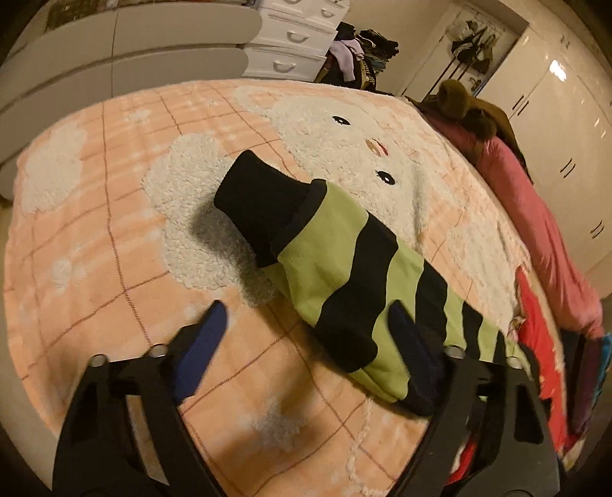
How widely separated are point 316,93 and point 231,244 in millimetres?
362

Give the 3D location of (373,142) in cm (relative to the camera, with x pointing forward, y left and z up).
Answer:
(33.5, -10.6, 15.9)

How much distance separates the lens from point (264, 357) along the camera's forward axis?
12.4cm

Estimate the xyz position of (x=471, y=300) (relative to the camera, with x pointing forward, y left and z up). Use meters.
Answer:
(0.243, -0.213, -0.073)

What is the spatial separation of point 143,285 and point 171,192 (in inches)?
2.92

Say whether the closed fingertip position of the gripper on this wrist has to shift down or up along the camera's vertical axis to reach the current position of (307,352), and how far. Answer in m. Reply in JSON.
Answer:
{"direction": "down", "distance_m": 0.033}

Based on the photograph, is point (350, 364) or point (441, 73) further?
point (441, 73)

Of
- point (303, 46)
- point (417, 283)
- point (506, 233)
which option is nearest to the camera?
point (417, 283)

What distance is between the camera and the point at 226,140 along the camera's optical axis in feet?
0.675

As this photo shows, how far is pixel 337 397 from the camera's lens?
0.414 feet

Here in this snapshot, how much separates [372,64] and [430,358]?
210.5cm

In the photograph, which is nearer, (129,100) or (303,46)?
(129,100)

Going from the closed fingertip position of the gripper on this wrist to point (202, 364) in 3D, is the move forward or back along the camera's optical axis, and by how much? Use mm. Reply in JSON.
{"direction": "back", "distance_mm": 48}

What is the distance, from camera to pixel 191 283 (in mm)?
126

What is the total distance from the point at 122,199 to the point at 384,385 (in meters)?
0.221

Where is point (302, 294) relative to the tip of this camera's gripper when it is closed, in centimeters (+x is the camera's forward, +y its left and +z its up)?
(-0.3, 0.2, 0.7)

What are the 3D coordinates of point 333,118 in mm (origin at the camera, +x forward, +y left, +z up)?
(319, -41, 190)

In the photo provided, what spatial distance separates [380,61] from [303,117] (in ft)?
6.243

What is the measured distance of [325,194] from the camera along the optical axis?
0.135 meters

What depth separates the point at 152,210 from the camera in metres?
0.137

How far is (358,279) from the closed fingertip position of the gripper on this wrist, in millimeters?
36

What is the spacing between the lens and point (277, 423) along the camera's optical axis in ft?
0.343

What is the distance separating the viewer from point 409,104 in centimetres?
73.9

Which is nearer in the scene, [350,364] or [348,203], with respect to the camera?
[350,364]

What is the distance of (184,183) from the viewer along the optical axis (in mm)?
161

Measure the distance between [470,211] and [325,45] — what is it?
1207 mm

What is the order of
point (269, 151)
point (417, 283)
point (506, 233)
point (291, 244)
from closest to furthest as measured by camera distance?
point (291, 244) < point (417, 283) < point (269, 151) < point (506, 233)
